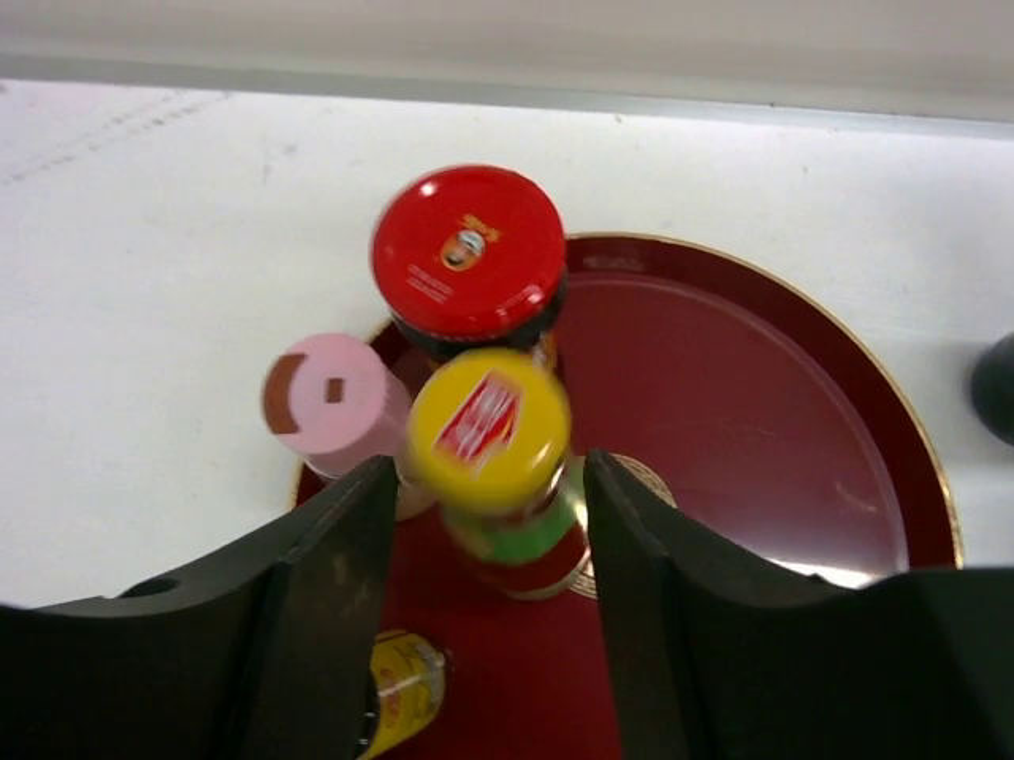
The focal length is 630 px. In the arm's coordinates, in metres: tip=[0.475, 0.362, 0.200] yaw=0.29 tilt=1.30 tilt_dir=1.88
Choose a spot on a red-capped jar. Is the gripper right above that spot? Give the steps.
Red-capped jar: pixel (468, 254)
Going straight down, the gripper lands at: (489, 466)
Error right in the image ≈ -0.010 m
Error up in the image ≈ 0.081 m
Image right, in the arm's axes = (cos(yaw), sin(yaw)) = (cos(0.29), sin(0.29)) = (0.958, 0.286)
Image up, in the arm's axes = (-sin(yaw), cos(yaw)) = (-0.286, 0.958)
Move = error right * image right + error up * image up = -0.010 * (0.958, 0.286) + 0.081 * (-0.286, 0.958) = (-0.033, 0.075) m
Goal = tip + move = (0.475, 0.362) + (-0.033, 0.075) = (0.442, 0.437) m
Length of the move = sqrt((-0.033)^2 + 0.075^2) = 0.082 m
Lined up (within 0.02 m)? 0.082 >= 0.02, so no
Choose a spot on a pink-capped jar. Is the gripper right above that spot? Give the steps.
Pink-capped jar: pixel (336, 404)
Going straight down, the gripper lands at: (489, 466)
Error right in the image ≈ -0.061 m
Error up in the image ≈ 0.042 m
Image right, in the arm's axes = (cos(yaw), sin(yaw)) = (cos(0.29), sin(0.29)) = (0.958, 0.286)
Image up, in the arm's axes = (-sin(yaw), cos(yaw)) = (-0.286, 0.958)
Move = error right * image right + error up * image up = -0.061 * (0.958, 0.286) + 0.042 * (-0.286, 0.958) = (-0.070, 0.023) m
Goal = tip + move = (0.475, 0.362) + (-0.070, 0.023) = (0.405, 0.385) m
Length of the move = sqrt((-0.070)^2 + 0.023^2) = 0.074 m
Lined up (within 0.02 m)? 0.074 >= 0.02, so no
